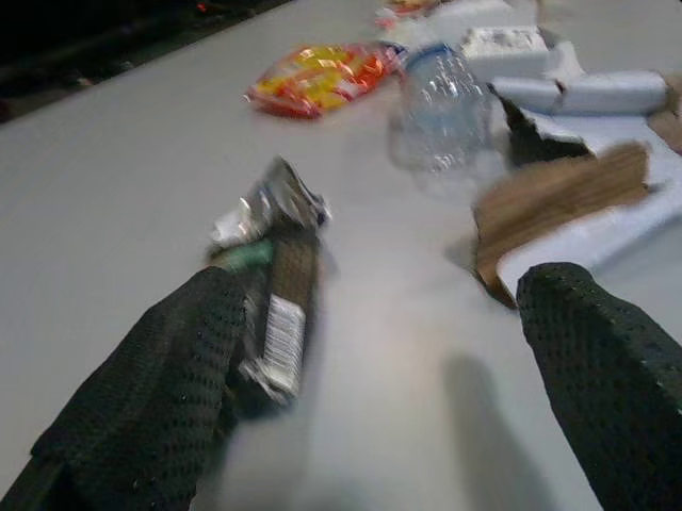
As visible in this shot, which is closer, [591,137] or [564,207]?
[564,207]

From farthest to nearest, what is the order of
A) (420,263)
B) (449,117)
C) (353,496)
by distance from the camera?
(449,117) > (420,263) > (353,496)

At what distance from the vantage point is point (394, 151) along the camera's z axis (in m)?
0.26

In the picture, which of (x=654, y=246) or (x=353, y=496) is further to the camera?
(x=654, y=246)

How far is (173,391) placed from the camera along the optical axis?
65mm

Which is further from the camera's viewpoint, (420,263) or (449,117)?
(449,117)

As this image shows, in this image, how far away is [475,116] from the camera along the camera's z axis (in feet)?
0.75

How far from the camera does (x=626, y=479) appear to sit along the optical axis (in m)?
0.06

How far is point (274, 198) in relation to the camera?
0.17m

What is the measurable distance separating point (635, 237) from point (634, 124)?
0.331 feet

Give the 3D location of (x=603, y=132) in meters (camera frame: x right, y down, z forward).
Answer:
(0.124, -0.059, 0.205)

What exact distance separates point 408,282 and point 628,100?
0.520ft

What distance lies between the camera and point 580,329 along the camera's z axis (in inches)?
2.95

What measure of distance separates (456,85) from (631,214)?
0.12 meters

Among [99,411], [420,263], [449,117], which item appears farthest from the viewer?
[449,117]

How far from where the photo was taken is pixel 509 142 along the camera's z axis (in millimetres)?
242

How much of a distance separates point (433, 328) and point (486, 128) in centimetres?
13.3

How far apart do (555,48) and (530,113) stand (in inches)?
5.17

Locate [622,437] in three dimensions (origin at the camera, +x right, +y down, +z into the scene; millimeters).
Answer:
(41, 27, 64)

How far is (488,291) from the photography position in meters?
0.15

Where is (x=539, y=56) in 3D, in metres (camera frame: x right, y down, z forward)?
(0.139, -0.141, 0.305)

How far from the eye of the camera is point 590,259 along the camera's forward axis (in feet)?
0.49

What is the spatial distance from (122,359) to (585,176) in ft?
0.54
